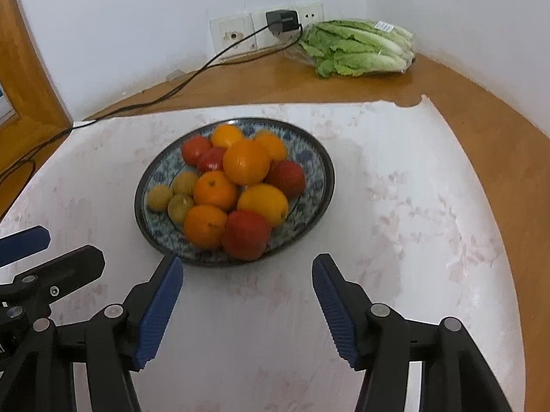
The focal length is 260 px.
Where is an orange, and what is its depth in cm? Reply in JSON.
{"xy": [247, 159], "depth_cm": 19.2}
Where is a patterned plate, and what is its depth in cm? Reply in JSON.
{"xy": [306, 151], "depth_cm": 24.3}
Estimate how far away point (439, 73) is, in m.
0.38
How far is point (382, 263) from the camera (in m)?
0.17
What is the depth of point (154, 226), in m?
0.21
